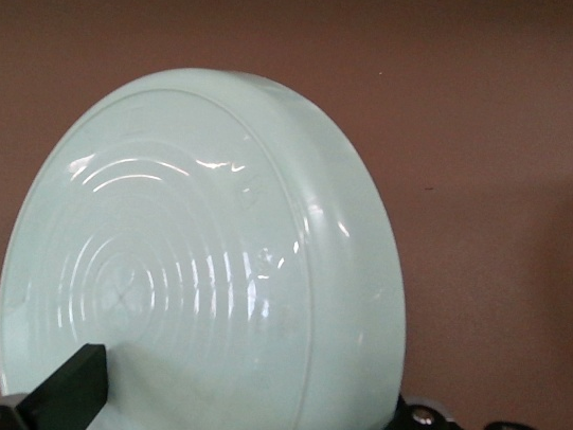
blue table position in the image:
blue table not visible
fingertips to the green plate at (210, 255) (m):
0.060
